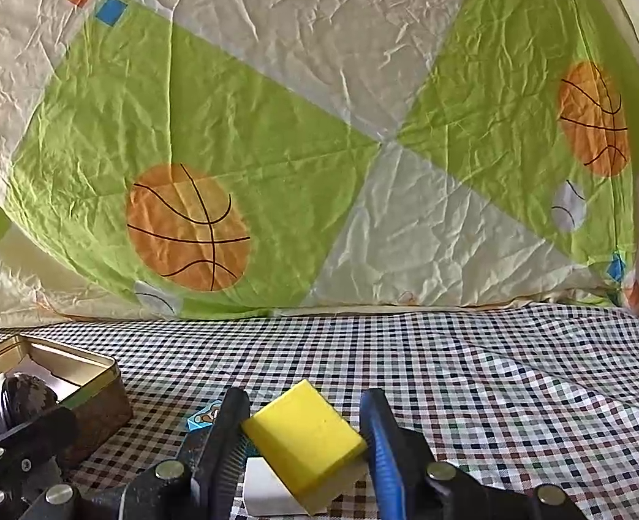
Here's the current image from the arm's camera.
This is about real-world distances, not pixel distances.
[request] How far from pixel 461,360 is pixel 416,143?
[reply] roughly 0.239m
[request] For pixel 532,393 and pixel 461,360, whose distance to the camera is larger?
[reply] Looks like pixel 461,360.
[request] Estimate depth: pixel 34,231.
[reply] It's about 0.432m away.
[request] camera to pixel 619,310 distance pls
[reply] I'd say 0.379m.
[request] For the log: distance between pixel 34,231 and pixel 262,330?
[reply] My estimate is 0.370m.
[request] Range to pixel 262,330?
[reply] Somewhere near 0.446m.
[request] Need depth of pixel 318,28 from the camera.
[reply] Roughly 0.375m from the viewpoint.
